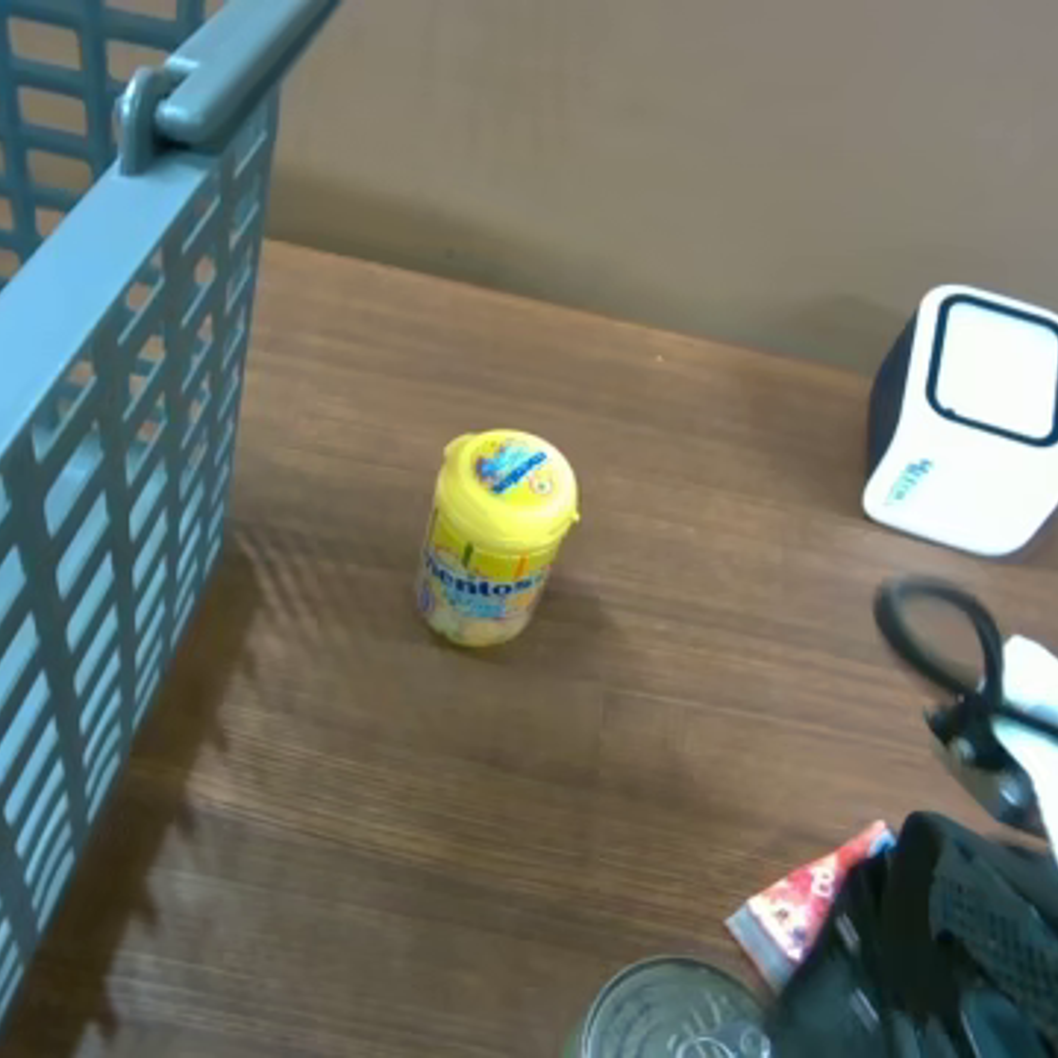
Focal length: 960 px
To grasp the can near (506, 498), what opening width is needed in cm? Return JSON.
Answer:
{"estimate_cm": 5.2}
Compute the real length of the can near (506, 498). (Unit: cm) Return JSON.
Answer:
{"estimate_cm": 9.7}
How far from the camera would you say the red packet is in cm? Return JSON.
Answer:
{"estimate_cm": 36.6}
